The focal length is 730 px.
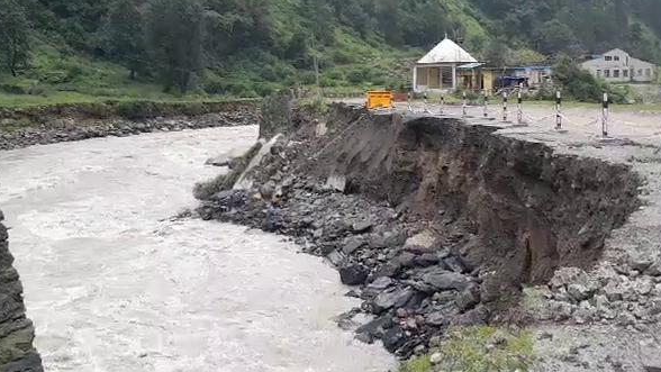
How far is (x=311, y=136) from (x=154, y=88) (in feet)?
135

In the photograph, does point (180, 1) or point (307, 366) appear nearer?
point (307, 366)

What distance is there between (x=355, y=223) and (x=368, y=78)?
162 ft

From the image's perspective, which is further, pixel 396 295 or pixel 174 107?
pixel 174 107

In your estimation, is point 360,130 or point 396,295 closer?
point 396,295

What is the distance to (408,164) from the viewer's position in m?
20.5

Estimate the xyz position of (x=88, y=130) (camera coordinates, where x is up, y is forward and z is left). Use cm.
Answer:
(381, 5065, 1666)

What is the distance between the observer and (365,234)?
1874 cm

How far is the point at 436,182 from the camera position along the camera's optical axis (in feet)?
60.0

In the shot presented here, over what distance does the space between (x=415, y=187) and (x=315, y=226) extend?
3050 mm

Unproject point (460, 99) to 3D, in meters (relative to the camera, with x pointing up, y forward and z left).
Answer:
(4.23, 35.19, -6.36)

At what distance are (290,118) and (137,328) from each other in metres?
19.6

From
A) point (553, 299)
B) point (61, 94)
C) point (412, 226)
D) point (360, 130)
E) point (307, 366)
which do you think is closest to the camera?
point (553, 299)

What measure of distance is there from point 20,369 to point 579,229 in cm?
769

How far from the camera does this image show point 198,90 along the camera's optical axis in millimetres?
68658

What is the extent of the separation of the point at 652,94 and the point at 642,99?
225cm

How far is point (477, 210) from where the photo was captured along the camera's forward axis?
1563 centimetres

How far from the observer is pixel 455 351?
591cm

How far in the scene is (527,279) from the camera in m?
11.8

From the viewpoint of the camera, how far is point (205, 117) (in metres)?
59.6

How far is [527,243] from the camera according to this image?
12.5 meters

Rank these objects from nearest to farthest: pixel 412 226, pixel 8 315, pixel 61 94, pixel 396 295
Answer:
pixel 8 315, pixel 396 295, pixel 412 226, pixel 61 94

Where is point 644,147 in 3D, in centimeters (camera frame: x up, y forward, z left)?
(67, 1264, -556)
